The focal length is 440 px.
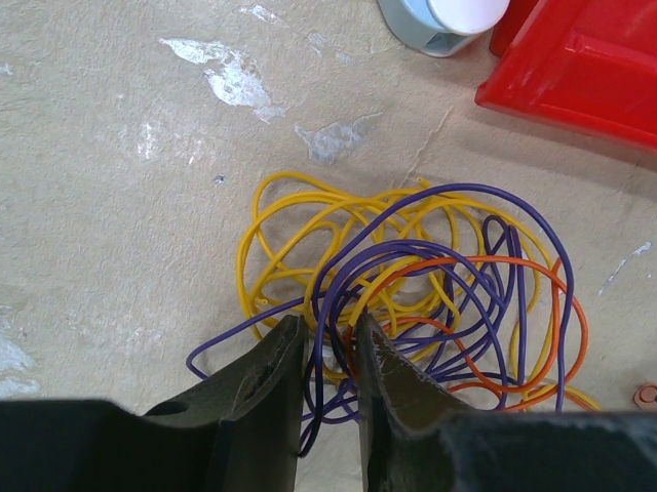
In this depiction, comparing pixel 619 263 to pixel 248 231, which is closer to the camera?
pixel 248 231

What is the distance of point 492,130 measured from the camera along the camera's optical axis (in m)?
0.161

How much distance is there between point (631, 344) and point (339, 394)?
0.132 meters

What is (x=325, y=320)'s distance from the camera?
0.141 meters

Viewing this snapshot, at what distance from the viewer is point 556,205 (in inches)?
6.64

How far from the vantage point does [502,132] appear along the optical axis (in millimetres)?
161

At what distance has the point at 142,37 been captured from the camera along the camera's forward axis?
14.2 cm

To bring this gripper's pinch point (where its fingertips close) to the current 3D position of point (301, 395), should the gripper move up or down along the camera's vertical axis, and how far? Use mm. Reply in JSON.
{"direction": "down", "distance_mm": 18}

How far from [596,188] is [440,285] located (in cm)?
7.6

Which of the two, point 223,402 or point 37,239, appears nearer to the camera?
point 223,402

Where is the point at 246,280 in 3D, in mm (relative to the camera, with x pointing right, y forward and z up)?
(-29, 159, -12)

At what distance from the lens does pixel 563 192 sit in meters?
0.168

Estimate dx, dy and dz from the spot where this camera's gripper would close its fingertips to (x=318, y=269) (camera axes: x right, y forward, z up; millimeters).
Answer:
(-4, 9, 18)

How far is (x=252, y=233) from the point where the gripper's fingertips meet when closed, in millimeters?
41

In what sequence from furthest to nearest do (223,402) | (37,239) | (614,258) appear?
1. (614,258)
2. (37,239)
3. (223,402)

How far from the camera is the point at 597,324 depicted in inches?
7.09

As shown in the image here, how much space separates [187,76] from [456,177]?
0.326ft

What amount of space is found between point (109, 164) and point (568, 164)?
16.6 cm

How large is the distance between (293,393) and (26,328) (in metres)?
0.103

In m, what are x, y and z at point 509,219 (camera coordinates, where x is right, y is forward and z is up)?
(0.067, 0.159, 0.010)

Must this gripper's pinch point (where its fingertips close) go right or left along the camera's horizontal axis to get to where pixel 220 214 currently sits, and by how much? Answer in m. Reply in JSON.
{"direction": "left", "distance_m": 0.038}

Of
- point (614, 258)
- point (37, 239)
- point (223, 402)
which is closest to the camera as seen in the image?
point (223, 402)

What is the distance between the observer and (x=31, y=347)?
154 millimetres

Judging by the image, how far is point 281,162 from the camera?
0.154 meters

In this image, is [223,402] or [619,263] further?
[619,263]

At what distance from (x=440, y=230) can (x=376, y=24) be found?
76mm

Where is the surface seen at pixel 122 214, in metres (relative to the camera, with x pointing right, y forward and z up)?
(-0.068, 0.150, 0.010)
